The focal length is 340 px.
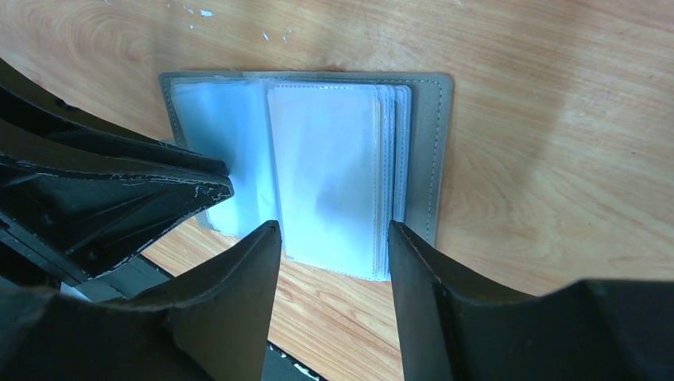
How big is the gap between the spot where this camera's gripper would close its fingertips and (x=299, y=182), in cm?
3.1

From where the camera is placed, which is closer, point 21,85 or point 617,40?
point 617,40

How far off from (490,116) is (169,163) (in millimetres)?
153

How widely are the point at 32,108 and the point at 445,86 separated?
0.546 feet

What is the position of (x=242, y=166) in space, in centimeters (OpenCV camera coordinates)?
(-5.1, -1.3, 19.2)

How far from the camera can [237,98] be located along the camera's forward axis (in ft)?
0.580

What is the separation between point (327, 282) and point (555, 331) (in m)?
0.174

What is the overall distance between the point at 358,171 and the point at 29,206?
13.4 centimetres

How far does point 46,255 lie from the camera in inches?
5.56

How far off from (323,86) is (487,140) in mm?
71

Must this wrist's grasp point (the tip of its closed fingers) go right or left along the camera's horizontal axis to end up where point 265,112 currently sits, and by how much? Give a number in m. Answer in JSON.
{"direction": "left", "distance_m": 0.027}

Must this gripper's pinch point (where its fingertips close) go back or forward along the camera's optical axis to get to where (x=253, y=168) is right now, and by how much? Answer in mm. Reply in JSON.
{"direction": "forward", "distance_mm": 39}

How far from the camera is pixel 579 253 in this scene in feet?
0.440

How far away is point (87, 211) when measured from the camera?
15.3 centimetres

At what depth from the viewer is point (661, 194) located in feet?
0.378

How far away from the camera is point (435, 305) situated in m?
0.075

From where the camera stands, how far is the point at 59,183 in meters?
0.139

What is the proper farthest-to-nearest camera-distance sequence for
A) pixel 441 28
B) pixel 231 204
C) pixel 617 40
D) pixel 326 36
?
pixel 231 204, pixel 326 36, pixel 441 28, pixel 617 40

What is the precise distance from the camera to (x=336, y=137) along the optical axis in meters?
0.152

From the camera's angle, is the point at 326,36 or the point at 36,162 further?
the point at 326,36

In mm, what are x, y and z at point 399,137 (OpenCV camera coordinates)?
(28, -22, 144)

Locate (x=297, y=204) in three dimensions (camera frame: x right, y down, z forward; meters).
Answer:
(-0.018, 0.008, 0.175)

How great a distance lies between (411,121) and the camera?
145 mm

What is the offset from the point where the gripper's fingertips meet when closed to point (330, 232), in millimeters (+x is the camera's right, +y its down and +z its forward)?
(4, 4, 23)

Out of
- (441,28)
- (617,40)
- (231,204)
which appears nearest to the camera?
(617,40)

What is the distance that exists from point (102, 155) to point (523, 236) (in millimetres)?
191
